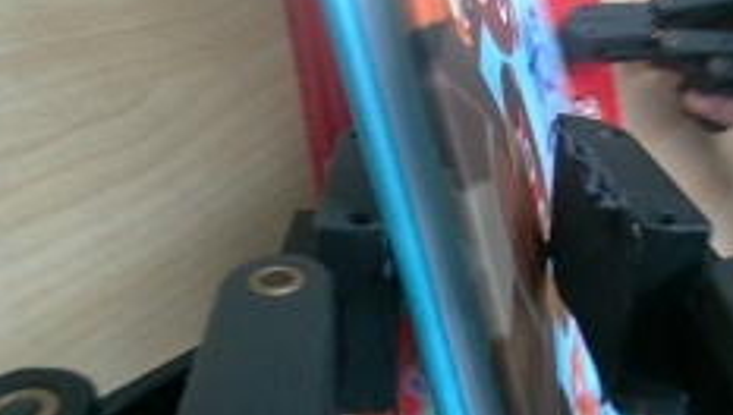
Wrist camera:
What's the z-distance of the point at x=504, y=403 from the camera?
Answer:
3.0 inches
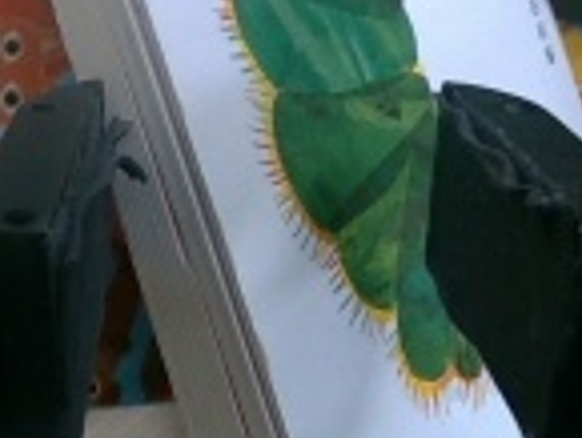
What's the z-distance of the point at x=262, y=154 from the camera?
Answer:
4.7 inches
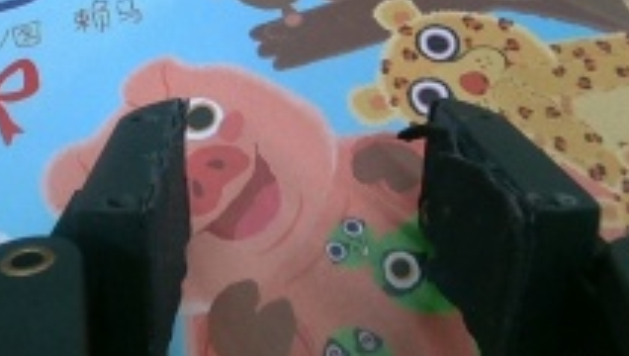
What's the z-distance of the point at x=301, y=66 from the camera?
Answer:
5.1 inches
